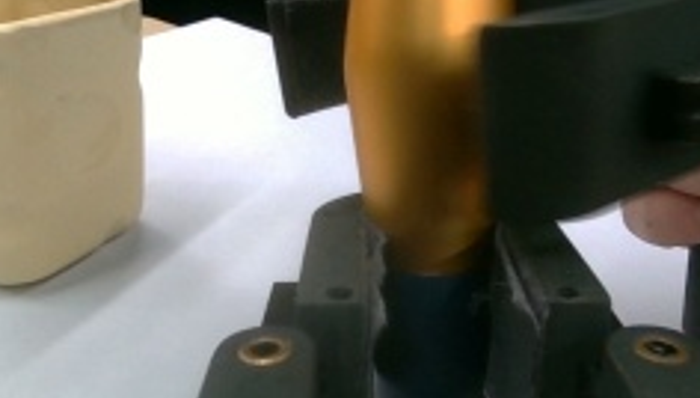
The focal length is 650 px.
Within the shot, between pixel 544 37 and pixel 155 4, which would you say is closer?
pixel 544 37

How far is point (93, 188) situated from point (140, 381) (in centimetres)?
8.3

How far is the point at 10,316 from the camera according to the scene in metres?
0.248

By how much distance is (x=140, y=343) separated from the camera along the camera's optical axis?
247 millimetres

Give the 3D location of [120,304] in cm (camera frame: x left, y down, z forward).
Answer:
(9.3, 4.3, 26.3)

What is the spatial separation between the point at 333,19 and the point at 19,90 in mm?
141

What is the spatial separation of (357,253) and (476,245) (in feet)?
0.051

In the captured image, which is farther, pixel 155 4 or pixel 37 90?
pixel 155 4

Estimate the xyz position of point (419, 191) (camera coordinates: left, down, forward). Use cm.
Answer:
(-0.8, -0.1, 7.8)

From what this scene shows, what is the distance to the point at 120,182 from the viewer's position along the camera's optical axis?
0.279 m

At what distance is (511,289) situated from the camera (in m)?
0.071

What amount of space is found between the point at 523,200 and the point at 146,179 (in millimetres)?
302

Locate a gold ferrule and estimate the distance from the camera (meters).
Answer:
[425,93], 0.075 meters

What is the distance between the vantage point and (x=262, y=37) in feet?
1.879

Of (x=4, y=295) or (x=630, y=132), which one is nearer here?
(x=630, y=132)

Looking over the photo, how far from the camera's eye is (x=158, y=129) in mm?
399

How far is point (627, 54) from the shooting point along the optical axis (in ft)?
0.233

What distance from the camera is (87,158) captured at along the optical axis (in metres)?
0.255
